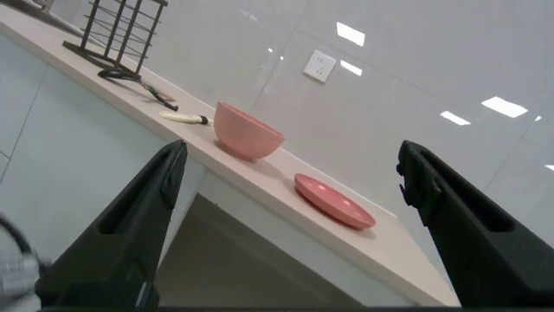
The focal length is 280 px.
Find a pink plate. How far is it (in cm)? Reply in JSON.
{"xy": [314, 194], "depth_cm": 46.4}
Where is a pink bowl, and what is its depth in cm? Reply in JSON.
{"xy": [251, 139], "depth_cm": 48.1}
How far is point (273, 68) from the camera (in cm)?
100.3
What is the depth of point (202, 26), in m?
1.08
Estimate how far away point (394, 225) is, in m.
0.75
